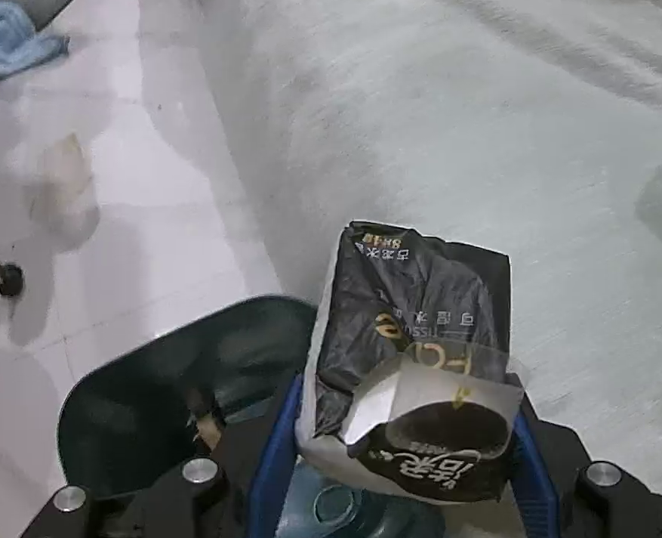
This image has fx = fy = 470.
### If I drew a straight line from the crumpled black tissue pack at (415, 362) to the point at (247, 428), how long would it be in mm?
40

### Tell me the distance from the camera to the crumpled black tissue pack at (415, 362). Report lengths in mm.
102

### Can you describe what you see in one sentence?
My gripper is holding a crumpled, mostly black tissue pack above a dark bin that has a clear plastic bottle in it, next to a pale fabric-like surface and a light tiled floor.

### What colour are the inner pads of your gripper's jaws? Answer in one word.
Blue

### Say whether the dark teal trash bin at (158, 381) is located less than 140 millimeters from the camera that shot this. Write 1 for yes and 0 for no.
0

